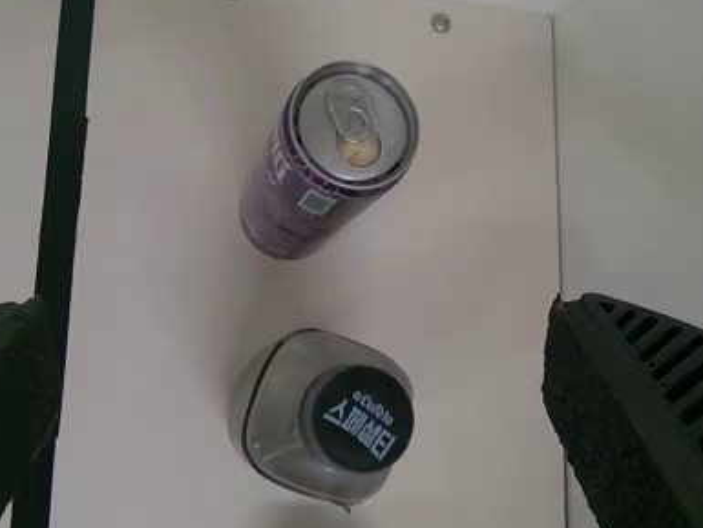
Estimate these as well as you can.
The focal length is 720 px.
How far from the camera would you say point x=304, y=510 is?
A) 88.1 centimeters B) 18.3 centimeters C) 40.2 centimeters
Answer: C
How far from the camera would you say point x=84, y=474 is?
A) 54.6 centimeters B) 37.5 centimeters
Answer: B
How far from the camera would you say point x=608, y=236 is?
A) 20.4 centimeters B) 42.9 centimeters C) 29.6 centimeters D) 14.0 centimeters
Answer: B
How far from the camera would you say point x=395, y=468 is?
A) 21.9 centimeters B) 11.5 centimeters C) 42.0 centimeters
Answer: C
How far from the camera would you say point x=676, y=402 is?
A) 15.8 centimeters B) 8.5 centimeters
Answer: B
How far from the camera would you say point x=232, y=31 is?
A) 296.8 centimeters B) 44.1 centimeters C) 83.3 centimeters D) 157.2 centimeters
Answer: B
